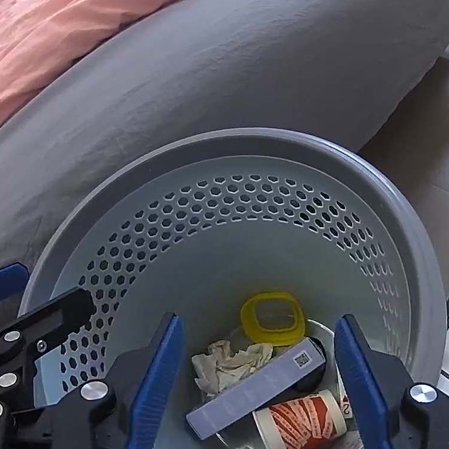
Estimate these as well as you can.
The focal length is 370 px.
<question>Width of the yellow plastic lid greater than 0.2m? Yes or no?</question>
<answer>No</answer>
